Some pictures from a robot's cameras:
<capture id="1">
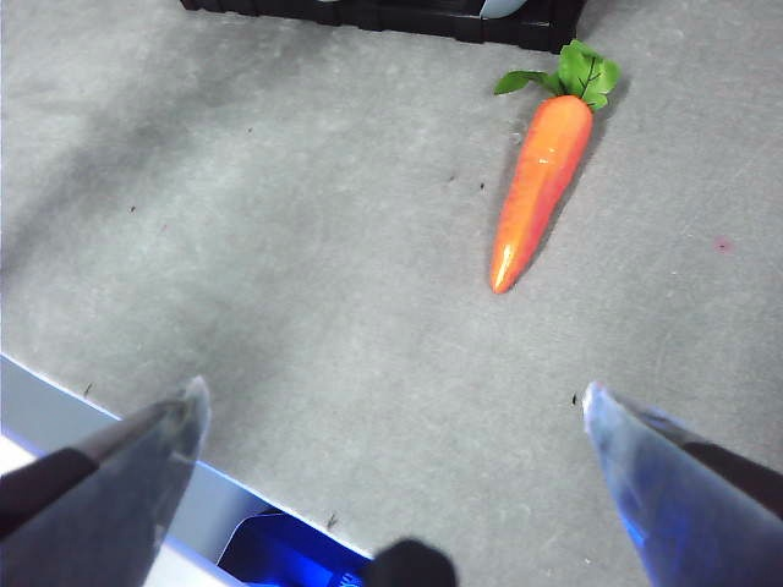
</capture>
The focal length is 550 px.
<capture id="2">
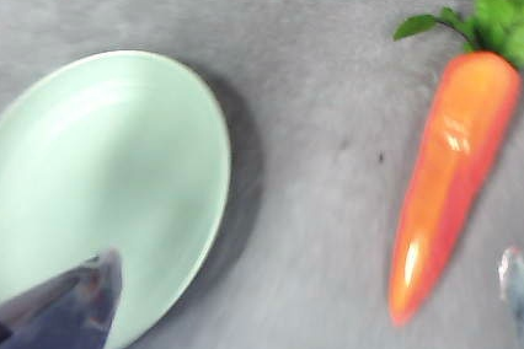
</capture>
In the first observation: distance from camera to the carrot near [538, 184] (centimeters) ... 35.6
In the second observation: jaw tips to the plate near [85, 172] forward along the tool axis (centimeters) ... 23.2
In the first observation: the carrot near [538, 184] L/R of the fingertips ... right
